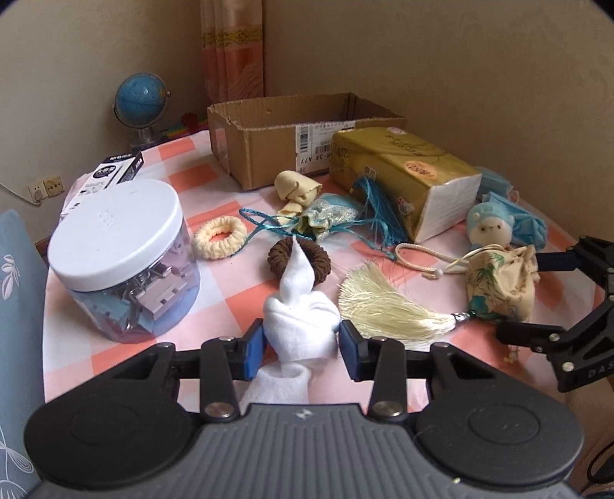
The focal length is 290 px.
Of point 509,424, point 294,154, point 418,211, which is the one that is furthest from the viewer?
point 294,154

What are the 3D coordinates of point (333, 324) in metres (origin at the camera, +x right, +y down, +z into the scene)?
(0.015, 0.033, 0.140)

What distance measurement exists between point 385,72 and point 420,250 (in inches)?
16.57

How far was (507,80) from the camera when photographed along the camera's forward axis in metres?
0.275

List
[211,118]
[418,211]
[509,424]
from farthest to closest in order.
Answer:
[211,118] > [418,211] > [509,424]

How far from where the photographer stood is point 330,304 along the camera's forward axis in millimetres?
148

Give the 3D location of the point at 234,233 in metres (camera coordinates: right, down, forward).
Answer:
(-0.056, -0.020, 0.227)

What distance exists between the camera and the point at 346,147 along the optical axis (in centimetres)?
27.1

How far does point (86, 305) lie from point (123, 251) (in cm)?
4.7

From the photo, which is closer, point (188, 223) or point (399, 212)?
point (399, 212)

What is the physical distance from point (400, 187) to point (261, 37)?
2.714ft

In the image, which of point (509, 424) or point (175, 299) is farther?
point (175, 299)

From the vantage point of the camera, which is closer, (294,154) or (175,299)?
(175,299)

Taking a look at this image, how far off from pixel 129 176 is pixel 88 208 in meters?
0.191

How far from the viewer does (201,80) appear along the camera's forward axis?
1.015 meters

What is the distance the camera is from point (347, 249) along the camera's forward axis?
235 millimetres

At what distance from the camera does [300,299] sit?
0.469 ft

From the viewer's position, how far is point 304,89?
2.242 ft

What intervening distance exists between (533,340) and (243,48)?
0.948 m

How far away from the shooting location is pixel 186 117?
1052mm

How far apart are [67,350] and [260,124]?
362 mm

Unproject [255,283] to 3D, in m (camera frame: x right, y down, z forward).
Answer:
(-0.035, 0.018, 0.208)

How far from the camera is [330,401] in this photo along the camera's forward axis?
14.3 centimetres
